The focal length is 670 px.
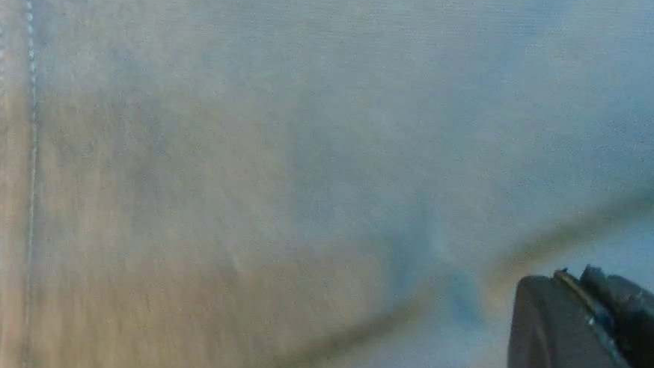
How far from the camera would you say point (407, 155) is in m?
0.178

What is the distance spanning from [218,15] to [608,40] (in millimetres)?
106

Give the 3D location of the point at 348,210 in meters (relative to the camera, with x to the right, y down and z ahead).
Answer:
(0.006, 0.007, 0.177)

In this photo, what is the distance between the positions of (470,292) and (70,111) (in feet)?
0.376

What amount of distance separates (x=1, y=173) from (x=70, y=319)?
3.9cm

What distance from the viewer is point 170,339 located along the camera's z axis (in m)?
0.174

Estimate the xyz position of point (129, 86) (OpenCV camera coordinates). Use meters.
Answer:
(-0.046, -0.023, 0.155)

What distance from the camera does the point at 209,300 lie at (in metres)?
0.174

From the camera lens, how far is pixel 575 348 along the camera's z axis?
0.094 metres

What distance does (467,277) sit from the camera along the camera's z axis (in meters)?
0.189

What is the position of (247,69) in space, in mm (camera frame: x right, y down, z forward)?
(-19, -28, 161)

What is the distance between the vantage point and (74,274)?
0.164m

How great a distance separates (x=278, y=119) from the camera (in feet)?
0.546

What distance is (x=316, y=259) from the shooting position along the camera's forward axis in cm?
17.8

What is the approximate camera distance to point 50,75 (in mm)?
150

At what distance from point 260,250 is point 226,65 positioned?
48 mm

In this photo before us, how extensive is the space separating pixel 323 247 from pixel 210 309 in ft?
0.108

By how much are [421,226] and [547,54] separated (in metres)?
0.057
